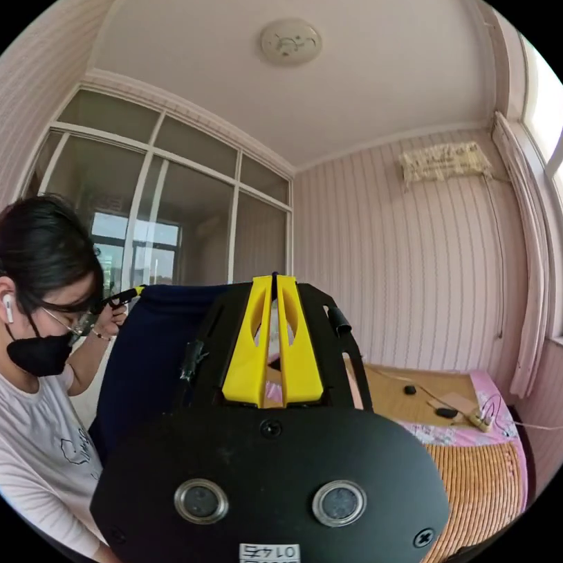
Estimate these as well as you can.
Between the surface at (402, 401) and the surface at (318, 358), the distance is 151 centimetres.
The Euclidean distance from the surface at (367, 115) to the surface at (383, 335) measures 221 centimetres.
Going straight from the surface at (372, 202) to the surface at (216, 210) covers 166 centimetres.
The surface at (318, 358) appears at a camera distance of 7 centimetres.
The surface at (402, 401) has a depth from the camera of 104 centimetres.
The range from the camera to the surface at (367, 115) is 141 centimetres.
